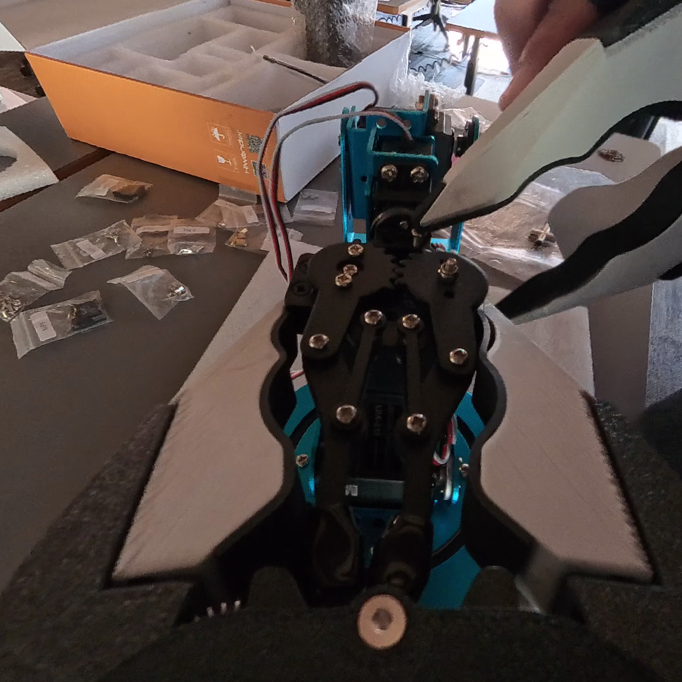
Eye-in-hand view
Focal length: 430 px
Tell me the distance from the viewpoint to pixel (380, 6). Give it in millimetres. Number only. 2139
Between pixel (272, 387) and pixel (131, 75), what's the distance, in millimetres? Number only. 526
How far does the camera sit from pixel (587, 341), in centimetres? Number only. 32.7
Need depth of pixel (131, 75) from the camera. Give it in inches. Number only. 19.2
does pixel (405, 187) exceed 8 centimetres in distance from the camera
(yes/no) Yes.
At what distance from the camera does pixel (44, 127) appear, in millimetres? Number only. 552
